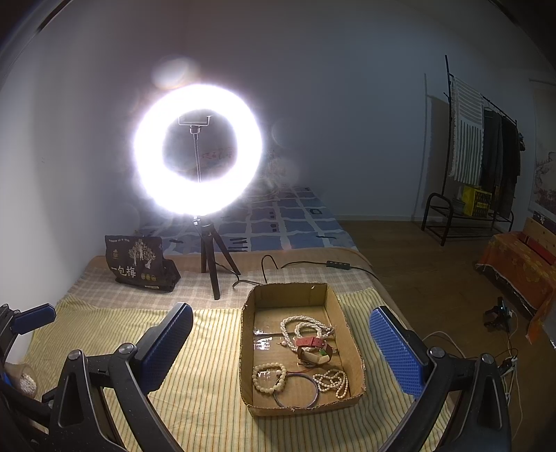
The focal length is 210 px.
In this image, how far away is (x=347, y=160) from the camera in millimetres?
1645

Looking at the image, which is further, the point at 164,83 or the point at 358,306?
the point at 164,83

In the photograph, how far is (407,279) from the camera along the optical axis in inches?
43.03

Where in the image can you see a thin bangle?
[297, 396]

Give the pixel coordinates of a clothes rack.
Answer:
(483, 153)

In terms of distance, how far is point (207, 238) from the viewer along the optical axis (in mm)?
484

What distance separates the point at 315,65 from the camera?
1.261 m

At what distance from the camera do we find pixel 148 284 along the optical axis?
1.594ft

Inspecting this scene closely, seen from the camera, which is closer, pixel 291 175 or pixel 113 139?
pixel 113 139

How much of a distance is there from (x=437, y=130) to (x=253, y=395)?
242.4 centimetres

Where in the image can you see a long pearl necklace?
(306, 325)

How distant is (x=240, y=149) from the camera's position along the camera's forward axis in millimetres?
398

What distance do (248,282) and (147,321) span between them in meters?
0.280

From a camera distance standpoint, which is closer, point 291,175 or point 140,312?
point 140,312

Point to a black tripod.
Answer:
(198, 153)

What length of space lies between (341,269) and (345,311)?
177 mm

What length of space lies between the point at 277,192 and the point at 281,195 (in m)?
0.175

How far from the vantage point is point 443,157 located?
5.242 feet

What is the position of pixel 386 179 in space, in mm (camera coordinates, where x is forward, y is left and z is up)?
(1730, -977, 566)

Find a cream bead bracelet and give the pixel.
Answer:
(269, 377)

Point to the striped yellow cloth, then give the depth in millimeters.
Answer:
(202, 348), 356 millimeters

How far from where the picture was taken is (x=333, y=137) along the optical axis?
61.14 inches

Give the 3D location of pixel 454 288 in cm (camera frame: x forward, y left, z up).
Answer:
(95.8, -106.2, -28.3)
